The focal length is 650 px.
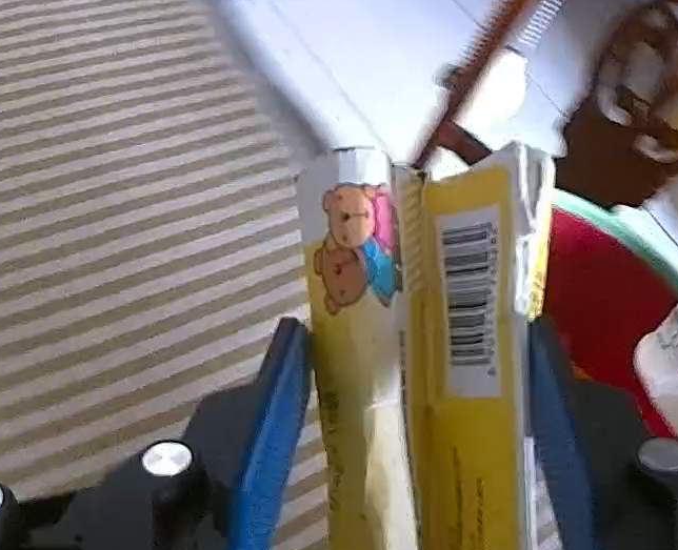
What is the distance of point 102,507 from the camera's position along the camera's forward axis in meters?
0.075

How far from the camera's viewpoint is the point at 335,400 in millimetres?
114

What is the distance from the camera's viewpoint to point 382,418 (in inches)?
4.36

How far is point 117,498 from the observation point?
0.077 meters

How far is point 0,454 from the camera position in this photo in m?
0.183

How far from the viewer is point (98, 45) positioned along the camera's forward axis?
27.7 centimetres

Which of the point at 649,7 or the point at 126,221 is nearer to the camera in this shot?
the point at 126,221

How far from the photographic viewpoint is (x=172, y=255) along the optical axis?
238mm

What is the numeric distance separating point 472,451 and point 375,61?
152.8 cm

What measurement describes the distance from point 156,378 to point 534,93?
1.671 m

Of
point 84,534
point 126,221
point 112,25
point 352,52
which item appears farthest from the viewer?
point 352,52

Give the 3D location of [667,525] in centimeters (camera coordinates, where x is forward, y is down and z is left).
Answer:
(6.8, 3.2, -3.9)

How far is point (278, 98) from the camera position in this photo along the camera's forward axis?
29.4cm

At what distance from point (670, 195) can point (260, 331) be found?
1.709 meters

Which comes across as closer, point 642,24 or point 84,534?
point 84,534

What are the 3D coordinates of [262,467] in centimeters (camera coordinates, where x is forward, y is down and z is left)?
(8.9, 2.8, 1.1)

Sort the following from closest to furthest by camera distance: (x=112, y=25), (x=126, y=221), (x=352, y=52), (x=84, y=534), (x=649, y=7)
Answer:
(x=84, y=534) → (x=126, y=221) → (x=112, y=25) → (x=649, y=7) → (x=352, y=52)

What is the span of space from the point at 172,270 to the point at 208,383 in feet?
0.148

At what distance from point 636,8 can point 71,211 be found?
551 mm

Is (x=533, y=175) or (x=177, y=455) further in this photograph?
(x=533, y=175)

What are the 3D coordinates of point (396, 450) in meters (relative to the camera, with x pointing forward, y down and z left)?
(0.109, 0.031, -0.009)

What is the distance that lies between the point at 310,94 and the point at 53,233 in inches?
48.94

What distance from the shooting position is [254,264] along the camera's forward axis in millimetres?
246
